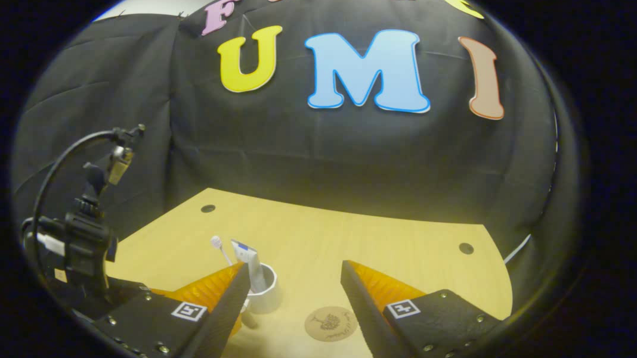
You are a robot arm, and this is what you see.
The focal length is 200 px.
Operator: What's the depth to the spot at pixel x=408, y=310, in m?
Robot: 0.063m.
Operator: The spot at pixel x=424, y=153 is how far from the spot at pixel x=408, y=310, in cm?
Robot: 48.5cm.
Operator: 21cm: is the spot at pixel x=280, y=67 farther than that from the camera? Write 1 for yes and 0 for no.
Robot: 1
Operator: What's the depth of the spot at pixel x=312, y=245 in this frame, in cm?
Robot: 43.7cm.
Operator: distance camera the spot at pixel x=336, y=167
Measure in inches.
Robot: 22.7in.
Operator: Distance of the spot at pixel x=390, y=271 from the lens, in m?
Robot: 0.347m.
